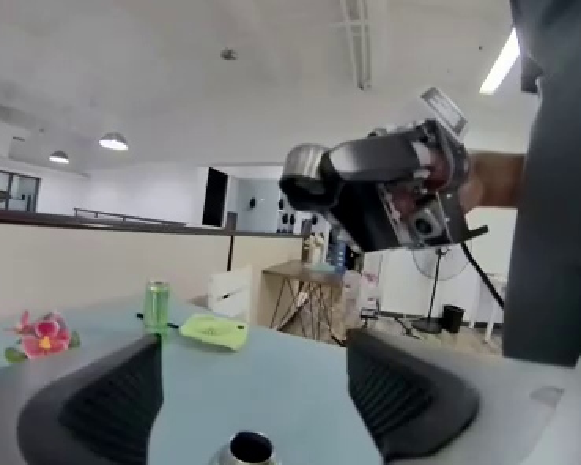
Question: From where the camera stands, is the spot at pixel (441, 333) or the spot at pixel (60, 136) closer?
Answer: the spot at pixel (441, 333)

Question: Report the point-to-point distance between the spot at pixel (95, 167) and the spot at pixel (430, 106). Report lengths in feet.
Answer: approx. 22.6 ft

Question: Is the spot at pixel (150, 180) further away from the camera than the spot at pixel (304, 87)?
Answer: yes

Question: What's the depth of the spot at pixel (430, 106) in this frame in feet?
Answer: approx. 0.7 ft

